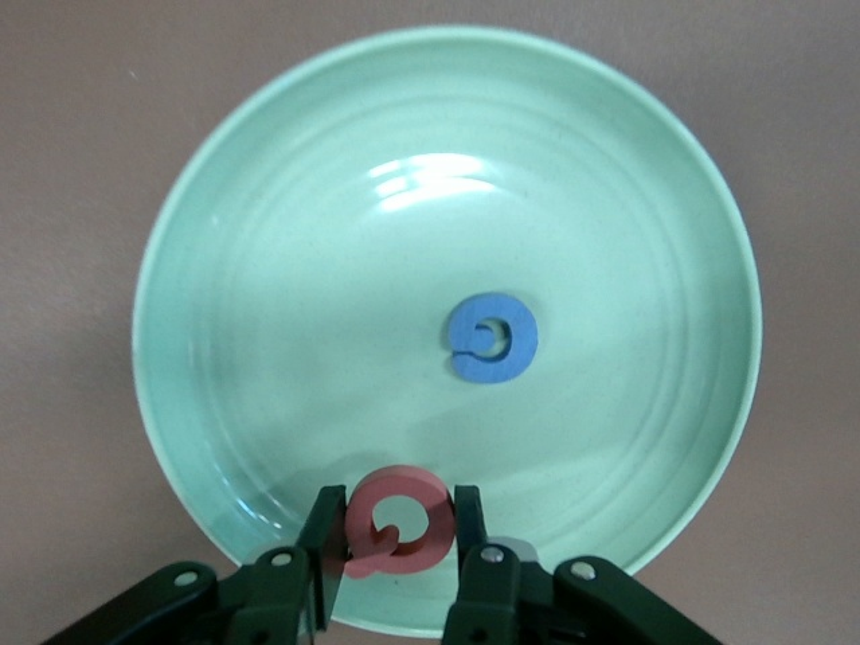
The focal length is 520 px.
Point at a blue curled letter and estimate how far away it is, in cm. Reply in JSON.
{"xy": [470, 335], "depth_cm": 17.7}
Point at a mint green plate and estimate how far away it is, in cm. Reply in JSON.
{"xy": [419, 171], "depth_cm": 17.1}
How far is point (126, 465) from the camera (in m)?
0.191
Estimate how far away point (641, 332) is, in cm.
18.5
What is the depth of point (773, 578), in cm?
21.5
